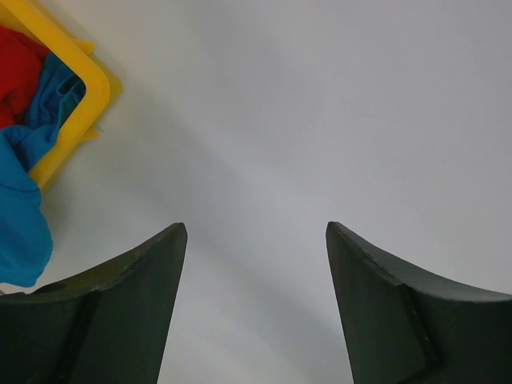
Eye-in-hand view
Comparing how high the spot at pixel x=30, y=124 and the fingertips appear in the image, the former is higher.
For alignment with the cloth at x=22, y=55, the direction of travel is left.
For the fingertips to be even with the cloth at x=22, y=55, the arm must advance 0.15 m.
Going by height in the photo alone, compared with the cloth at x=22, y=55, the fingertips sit lower.
